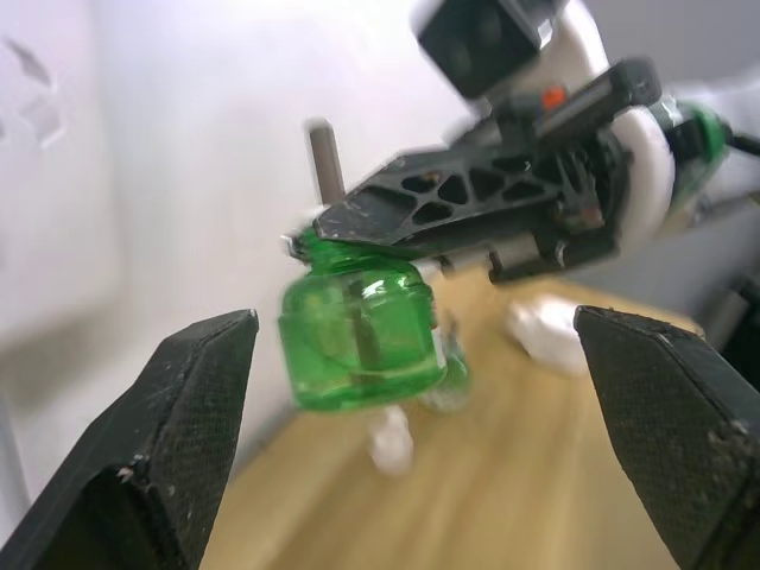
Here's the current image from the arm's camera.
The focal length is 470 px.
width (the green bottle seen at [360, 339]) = 1.5 inches.
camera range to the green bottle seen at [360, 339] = 4.4 inches.
